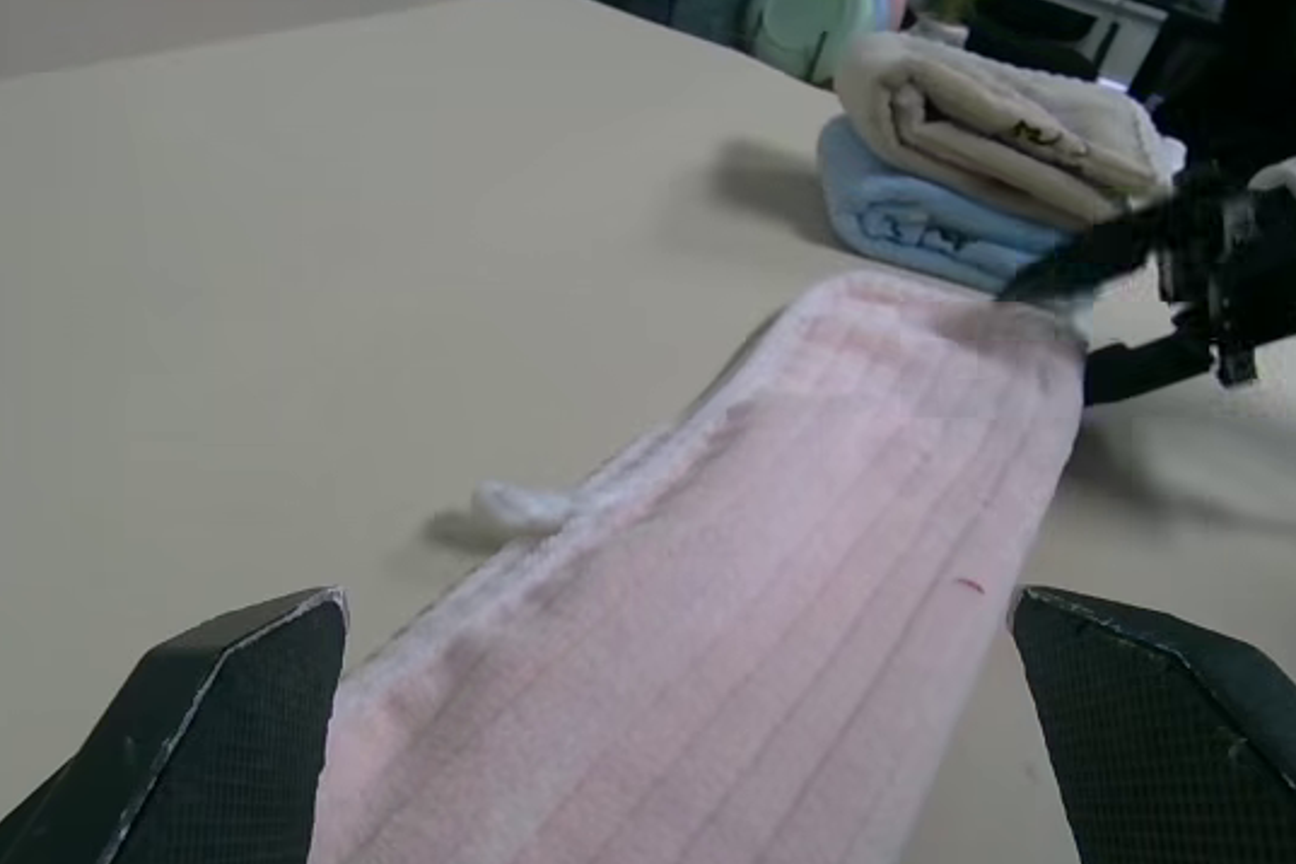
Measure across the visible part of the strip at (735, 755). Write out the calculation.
True span: about 12.0 cm
Endpoints: (420, 615), (907, 832)
Apparent span = sqrt((907 - 420)^2 + (832 - 615)^2) = 533 px
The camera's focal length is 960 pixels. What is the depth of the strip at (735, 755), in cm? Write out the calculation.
Depth = focal length * true span / apparent span = 960 * 12.0 / 533 = 21.6 cm
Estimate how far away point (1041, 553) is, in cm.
30.8
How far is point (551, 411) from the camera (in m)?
0.306
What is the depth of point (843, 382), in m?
0.343
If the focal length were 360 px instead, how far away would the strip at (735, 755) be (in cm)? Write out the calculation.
Depth = focal length * true span / apparent span = 360 * 12.0 / 533 = 8.1 cm
